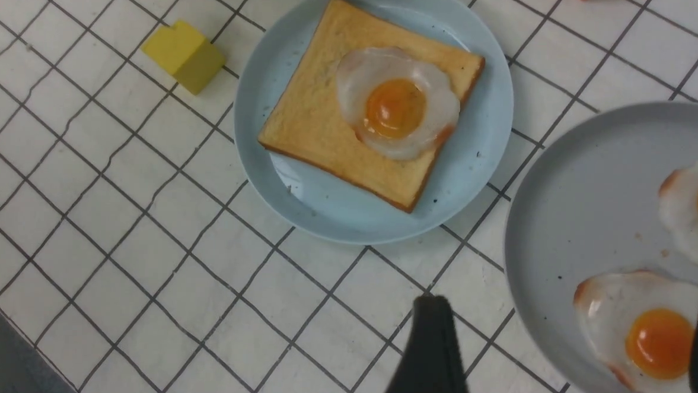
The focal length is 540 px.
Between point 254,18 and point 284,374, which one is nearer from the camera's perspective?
point 284,374

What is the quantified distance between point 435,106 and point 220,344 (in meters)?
0.21

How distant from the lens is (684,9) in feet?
1.16

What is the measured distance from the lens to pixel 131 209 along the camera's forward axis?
394 millimetres

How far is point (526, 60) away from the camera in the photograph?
365 millimetres

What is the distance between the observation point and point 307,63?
37.6cm

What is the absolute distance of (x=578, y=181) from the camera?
0.34 meters

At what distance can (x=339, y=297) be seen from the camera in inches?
13.74

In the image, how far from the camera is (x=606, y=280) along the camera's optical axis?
31.5cm

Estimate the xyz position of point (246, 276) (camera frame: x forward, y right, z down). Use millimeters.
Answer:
(363, -69, 54)

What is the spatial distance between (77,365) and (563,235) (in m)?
0.33

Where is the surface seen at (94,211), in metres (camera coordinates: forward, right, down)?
(0.399, -0.186, 0.011)

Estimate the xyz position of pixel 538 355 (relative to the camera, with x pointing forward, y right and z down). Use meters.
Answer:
(0.318, 0.113, 0.095)

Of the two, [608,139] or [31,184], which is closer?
[608,139]

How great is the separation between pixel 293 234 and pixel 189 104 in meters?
0.13

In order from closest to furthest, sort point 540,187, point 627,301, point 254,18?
point 627,301, point 540,187, point 254,18

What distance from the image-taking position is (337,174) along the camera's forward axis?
354mm

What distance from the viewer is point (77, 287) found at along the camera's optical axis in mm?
387

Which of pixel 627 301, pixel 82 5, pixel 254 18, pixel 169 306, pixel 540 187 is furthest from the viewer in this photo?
pixel 82 5

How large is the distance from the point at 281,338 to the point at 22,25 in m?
0.34

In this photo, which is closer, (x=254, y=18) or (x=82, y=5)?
(x=254, y=18)

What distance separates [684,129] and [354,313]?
0.767 feet

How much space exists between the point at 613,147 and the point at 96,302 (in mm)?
361
